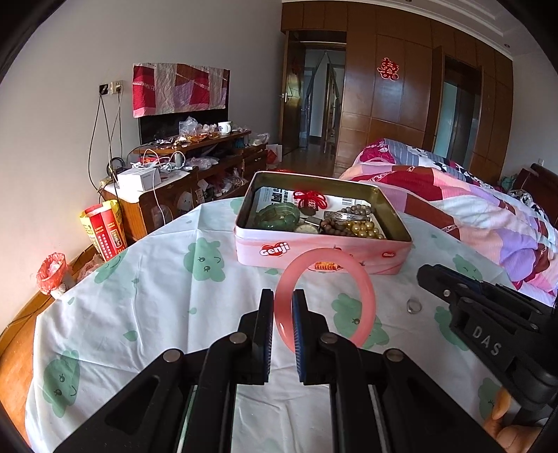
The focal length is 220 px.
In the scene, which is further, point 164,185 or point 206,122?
point 206,122

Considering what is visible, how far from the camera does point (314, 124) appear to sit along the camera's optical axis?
12.530 feet

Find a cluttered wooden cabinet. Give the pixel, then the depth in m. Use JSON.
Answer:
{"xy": [194, 166], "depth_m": 1.167}

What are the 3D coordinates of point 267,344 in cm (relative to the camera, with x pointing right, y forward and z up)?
(-0.4, 7.4, -4.5)

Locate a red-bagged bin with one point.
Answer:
(51, 274)

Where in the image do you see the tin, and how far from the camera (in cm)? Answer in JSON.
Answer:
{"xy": [250, 244], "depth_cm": 21.0}

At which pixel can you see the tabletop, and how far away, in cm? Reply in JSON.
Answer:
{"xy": [144, 314], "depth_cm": 15.1}

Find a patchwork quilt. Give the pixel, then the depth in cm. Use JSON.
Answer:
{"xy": [454, 205], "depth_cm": 53.6}

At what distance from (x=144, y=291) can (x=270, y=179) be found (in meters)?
0.235

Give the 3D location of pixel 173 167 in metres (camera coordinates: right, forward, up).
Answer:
(-0.596, 1.084, 0.342)

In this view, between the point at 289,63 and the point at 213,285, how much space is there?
3377 mm

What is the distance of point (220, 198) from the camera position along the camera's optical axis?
1511 mm

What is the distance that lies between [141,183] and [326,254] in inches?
38.30

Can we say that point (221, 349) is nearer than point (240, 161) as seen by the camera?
Yes

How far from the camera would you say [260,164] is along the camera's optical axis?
197.3 centimetres

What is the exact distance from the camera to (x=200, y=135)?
4.051 feet

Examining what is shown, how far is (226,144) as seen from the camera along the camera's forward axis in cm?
164.1

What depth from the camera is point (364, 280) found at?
14.4 cm

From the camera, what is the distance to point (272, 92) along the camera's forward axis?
248.4 cm

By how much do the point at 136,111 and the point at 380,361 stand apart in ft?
4.586

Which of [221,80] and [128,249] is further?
[221,80]

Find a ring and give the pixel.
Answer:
(413, 306)

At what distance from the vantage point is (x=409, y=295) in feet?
0.640
